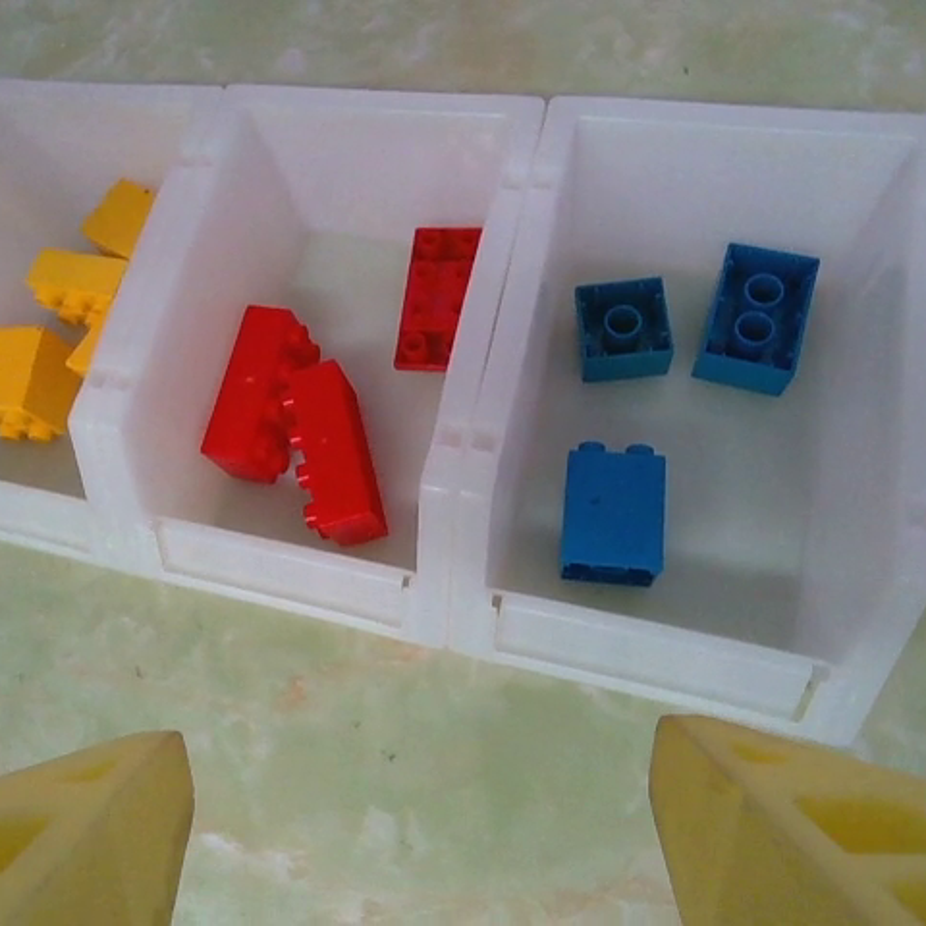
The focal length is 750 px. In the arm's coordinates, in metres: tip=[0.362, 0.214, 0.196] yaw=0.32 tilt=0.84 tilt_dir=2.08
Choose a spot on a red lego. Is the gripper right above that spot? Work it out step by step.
Red lego: pixel (336, 477)
Spot straight below the gripper: (528, 762)
Error right in the picture ≈ -0.058 m
Error up in the picture ≈ 0.096 m
Picture right, in the arm's axes = (cos(yaw), sin(yaw)) = (cos(0.32), sin(0.32)) = (0.949, 0.315)
Picture up, in the arm's axes = (-sin(yaw), cos(yaw)) = (-0.315, 0.949)
Move = error right × picture right + error up × picture up = -0.058 × (0.949, 0.315) + 0.096 × (-0.315, 0.949) = (-0.085, 0.073) m
New position = tip + move = (0.362, 0.214) + (-0.085, 0.073) = (0.277, 0.287) m
Distance to move = √((-0.085)² + 0.073²) = 0.112 m
Lined up (within 0.02 m)? 0.112 ≥ 0.02, so no
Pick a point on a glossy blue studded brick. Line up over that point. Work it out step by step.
Glossy blue studded brick: pixel (624, 317)
Spot straight below the gripper: (528, 762)
Error right in the picture ≈ 0.050 m
Error up in the picture ≈ 0.153 m
Picture right, in the arm's axes = (cos(yaw), sin(yaw)) = (cos(0.32), sin(0.32)) = (0.949, 0.315)
Picture up, in the arm's axes = (-sin(yaw), cos(yaw)) = (-0.315, 0.949)
Move = error right × picture right + error up × picture up = 0.050 × (0.949, 0.315) + 0.153 × (-0.315, 0.949) = (-0.001, 0.161) m
New position = tip + move = (0.362, 0.214) + (-0.001, 0.161) = (0.361, 0.375) m
Distance to move = √((-0.001)² + 0.161²) = 0.161 m
Already lined up (within 0.02 m)? 0.161 ≥ 0.02, so no
